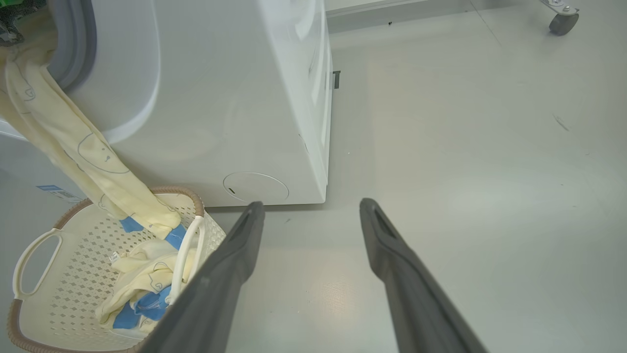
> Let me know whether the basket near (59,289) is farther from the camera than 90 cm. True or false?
False
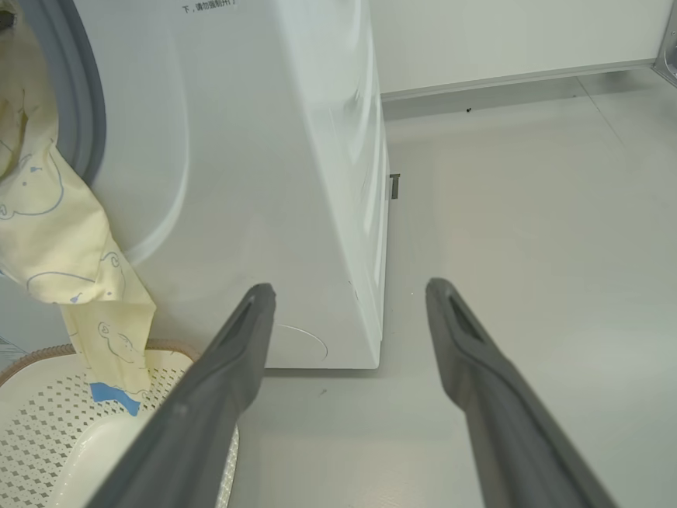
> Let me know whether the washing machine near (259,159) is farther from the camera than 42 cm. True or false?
False
